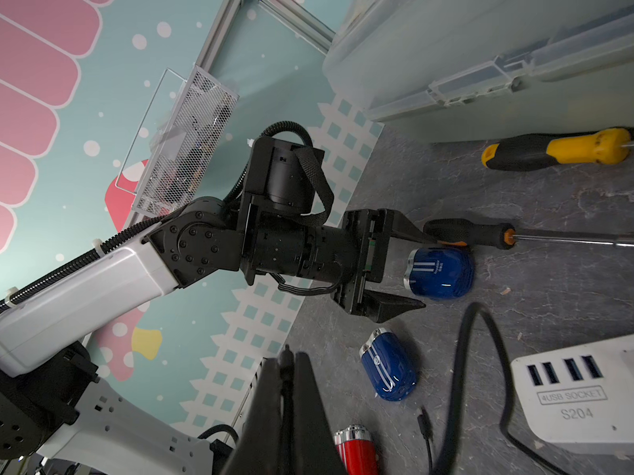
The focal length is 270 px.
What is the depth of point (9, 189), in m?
0.552
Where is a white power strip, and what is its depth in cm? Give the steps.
Location: (594, 390)
Endpoints: (590, 343), (590, 453)
Size in the image = 453 − 343 = 110 px
True size ≈ 6.8 cm
Depth = focal length × true size / size in the image = 270 × 6.8 / 110 = 16.7 cm
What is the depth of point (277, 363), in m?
0.089
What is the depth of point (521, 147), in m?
0.267
